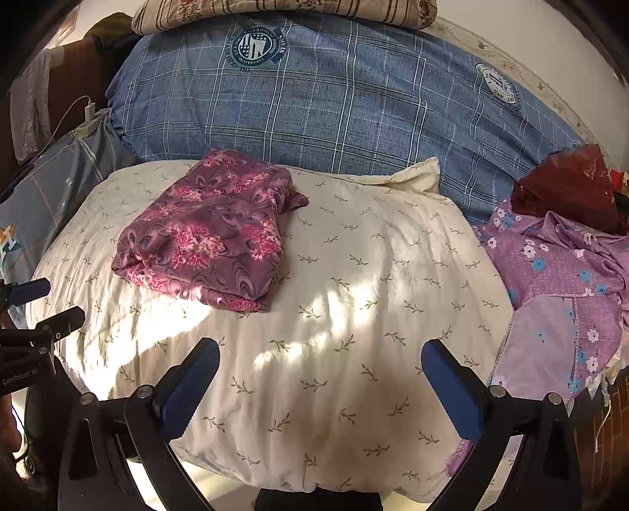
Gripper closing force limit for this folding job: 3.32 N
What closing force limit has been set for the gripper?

The gripper's closing force limit is 3.32 N.

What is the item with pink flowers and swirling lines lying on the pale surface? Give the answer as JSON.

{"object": "folded purple floral cloth"}

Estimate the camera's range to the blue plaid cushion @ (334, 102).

436 mm.

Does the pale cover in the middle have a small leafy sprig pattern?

Yes, it does.

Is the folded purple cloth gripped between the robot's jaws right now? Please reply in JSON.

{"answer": "no"}

